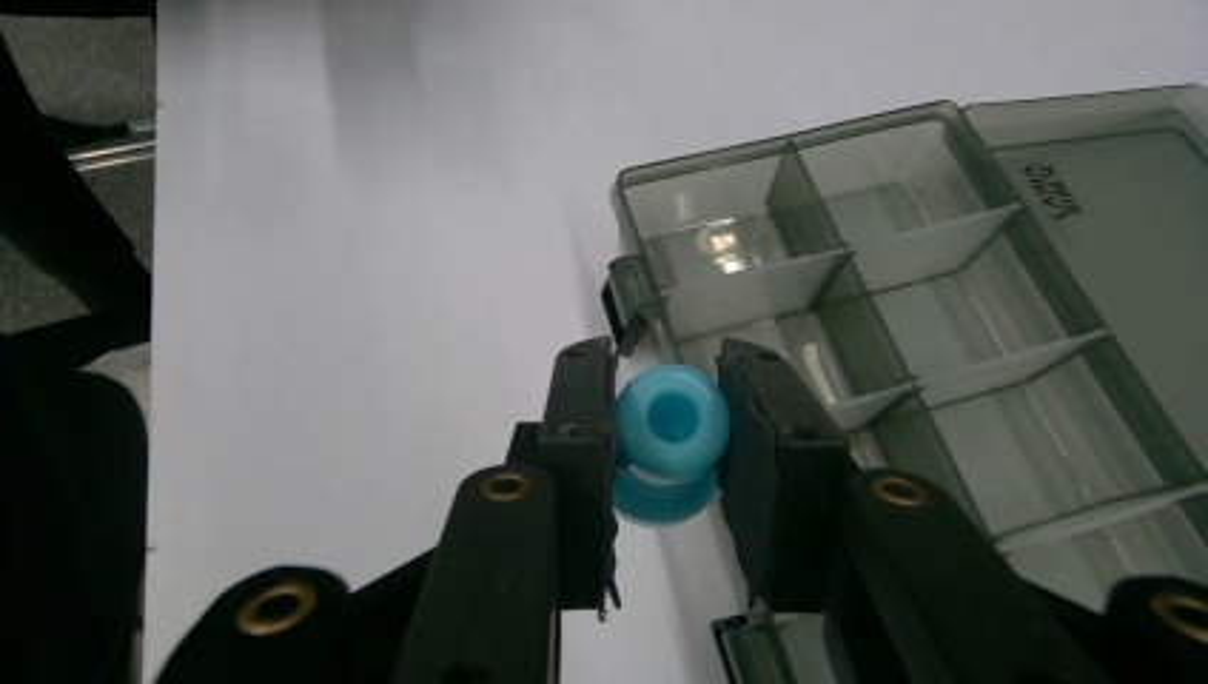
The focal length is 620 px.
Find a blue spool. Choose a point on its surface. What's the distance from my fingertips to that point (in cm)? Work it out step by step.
Where the fingertips would meet: pixel (652, 378), depth ≈ 11.2 cm
Blue spool: pixel (673, 411), depth ≈ 9.6 cm
Forward = object depth - fingertip depth = 9.6 - 11.2 = -1.6 cm
Right of the fingertips ≈ 0.2 cm
Down from the fingertips ≈ 0.4 cm
Straight-line distance = √(forward² + right² + down²) = √((-1.6)² + 0.2² + 0.4²) = 1.7 cm
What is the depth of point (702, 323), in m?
0.221
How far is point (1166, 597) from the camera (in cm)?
5.7
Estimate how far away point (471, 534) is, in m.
0.062
